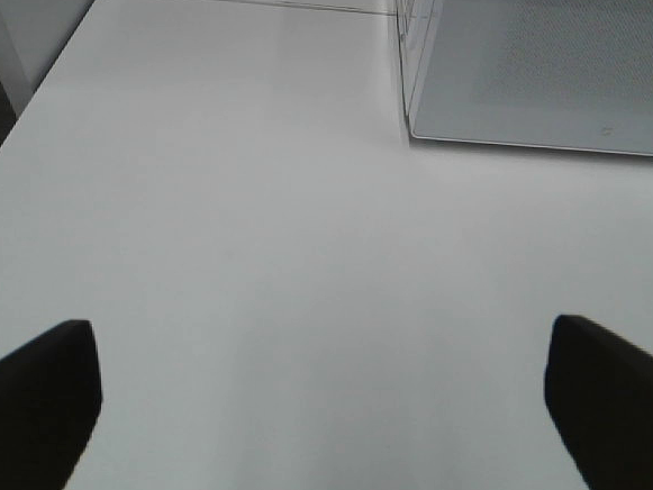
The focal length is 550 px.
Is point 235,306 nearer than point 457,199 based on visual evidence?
Yes

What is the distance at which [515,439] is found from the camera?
0.361 metres

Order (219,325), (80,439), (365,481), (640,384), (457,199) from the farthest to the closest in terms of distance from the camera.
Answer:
(457,199)
(219,325)
(365,481)
(80,439)
(640,384)

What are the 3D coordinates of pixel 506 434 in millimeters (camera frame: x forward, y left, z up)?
(363, -114, -120)

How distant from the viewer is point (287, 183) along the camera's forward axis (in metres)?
0.498

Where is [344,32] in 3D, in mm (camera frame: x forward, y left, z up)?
(684, -23, 267)

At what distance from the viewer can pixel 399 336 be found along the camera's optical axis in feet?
1.323

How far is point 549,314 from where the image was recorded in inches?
16.71

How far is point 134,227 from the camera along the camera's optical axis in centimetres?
45.4

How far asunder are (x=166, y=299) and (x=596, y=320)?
319 millimetres

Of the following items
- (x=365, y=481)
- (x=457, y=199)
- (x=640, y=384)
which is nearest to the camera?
(x=640, y=384)

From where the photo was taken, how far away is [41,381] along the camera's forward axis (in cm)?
9.8

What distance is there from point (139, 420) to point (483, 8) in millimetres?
381

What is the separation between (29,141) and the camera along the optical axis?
0.516 m

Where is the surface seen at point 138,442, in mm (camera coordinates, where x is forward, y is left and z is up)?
(345, 113, -118)

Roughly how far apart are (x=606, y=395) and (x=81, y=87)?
596 mm

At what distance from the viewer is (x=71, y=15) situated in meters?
0.665

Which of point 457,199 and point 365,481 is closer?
point 365,481

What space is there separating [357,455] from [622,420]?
0.269 m

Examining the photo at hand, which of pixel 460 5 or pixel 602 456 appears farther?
pixel 460 5

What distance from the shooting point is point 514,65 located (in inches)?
18.32

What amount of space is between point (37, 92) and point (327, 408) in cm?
44.6

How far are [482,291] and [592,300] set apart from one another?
8.4 centimetres
